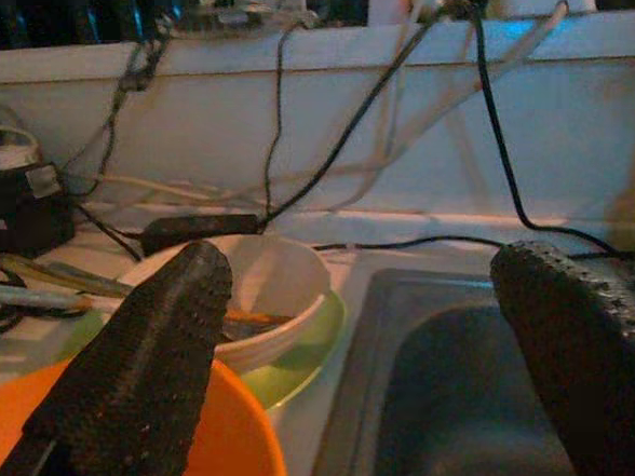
(1) Can you see the white bowl?
Solution: Yes.
(2) Has the spot at column 299, row 55 got more than 9 inches of space between it and the camera?
Solution: Yes.
